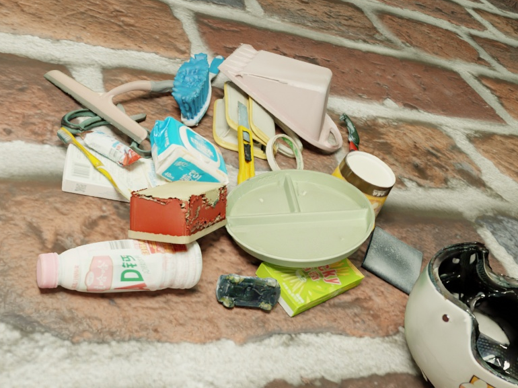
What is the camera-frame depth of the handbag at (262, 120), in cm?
117.9
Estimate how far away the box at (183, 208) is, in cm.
83.4
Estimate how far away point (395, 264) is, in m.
1.020
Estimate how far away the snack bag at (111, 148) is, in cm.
93.0
